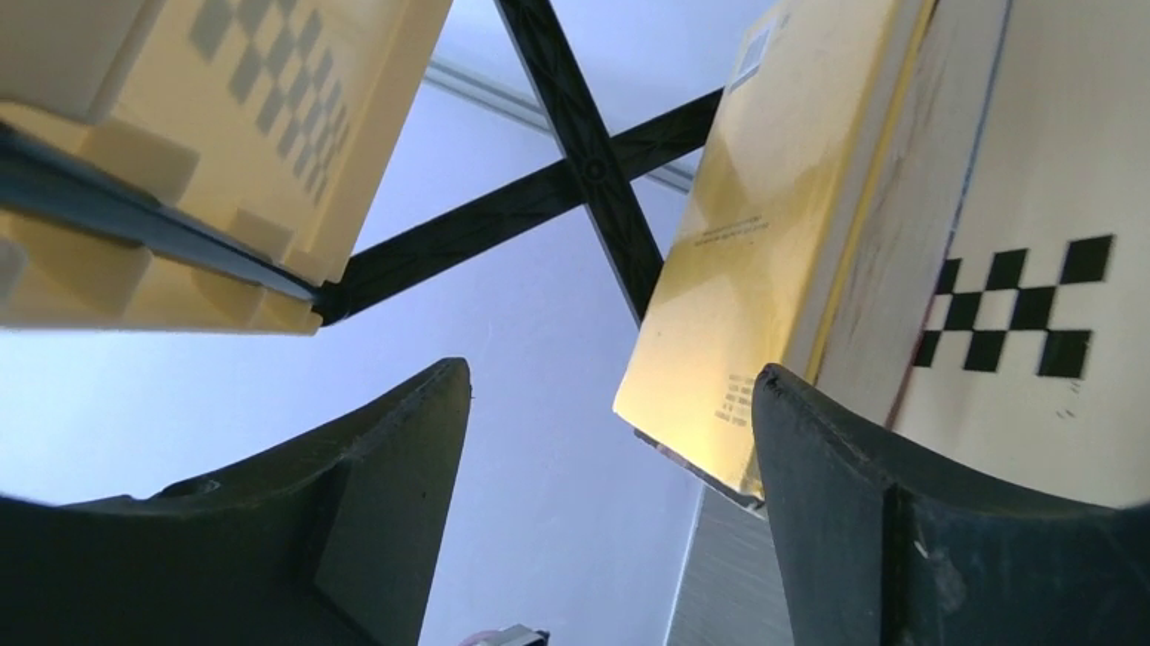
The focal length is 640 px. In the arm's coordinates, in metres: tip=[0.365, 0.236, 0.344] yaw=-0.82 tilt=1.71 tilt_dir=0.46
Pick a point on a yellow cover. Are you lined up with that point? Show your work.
Yellow cover: pixel (805, 116)
Going straight down, the gripper lands at: (607, 376)
Gap right in the picture ≈ 0.056 m
Gap up in the picture ≈ 0.119 m
Picture right, in the arm's axes = (cos(yaw), sin(yaw)) = (cos(-0.82), sin(-0.82)) = (0.682, -0.731)
Picture up, in the arm's axes = (-sin(yaw), cos(yaw)) = (0.731, 0.682)
Move = gap right × picture right + gap up × picture up = 0.056 × (0.682, -0.731) + 0.119 × (0.731, 0.682) = (0.125, 0.040) m
Target = tip + move = (0.365, 0.236) + (0.125, 0.040) = (0.490, 0.276) m
Distance to move = √(0.125² + 0.040²) = 0.131 m
Lined up (within 0.02 m)? 0.131 ≥ 0.02, so no
